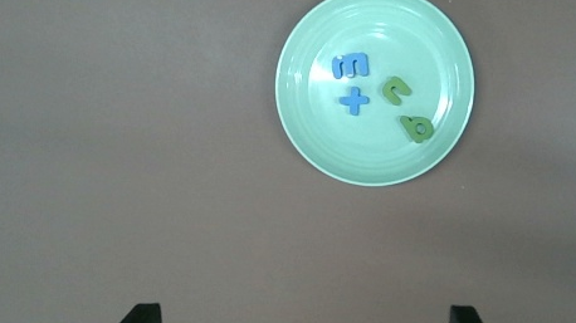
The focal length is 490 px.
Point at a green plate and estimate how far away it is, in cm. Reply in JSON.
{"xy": [375, 74], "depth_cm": 51.2}
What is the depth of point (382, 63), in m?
0.509
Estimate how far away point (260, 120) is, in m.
0.533
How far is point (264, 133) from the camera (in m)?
0.533
